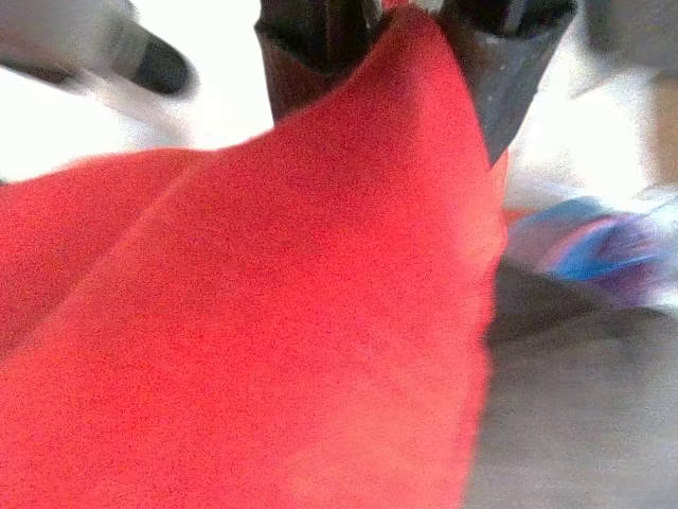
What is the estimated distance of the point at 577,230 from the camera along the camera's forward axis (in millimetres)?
593

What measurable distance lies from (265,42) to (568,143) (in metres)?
0.929

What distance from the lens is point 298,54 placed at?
60mm

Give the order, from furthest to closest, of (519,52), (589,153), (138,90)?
(589,153)
(138,90)
(519,52)

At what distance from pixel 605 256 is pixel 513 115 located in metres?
0.733

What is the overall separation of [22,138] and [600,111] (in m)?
1.001

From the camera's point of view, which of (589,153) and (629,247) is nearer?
(629,247)

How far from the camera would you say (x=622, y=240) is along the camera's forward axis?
64.5 centimetres

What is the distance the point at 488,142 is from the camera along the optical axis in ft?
0.210

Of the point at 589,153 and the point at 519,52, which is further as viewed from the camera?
the point at 589,153

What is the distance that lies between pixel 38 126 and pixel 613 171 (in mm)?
1053

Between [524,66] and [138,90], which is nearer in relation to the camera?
[524,66]

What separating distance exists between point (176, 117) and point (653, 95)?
92.4cm

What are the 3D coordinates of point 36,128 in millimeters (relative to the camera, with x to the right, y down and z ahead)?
(-393, -169, 529)

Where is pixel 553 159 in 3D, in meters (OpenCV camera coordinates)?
(0.430, -0.204, 0.841)

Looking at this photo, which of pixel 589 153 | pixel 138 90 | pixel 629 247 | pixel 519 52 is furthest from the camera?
pixel 589 153

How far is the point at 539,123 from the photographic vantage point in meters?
0.806

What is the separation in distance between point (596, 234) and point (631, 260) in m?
0.113

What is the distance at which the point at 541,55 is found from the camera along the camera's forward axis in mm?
64

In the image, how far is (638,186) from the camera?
0.936 m

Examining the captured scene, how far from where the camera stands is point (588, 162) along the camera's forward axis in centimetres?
87.1

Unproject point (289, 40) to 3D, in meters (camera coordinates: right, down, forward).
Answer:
(-0.008, -0.033, 0.063)

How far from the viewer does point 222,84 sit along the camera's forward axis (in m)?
0.583
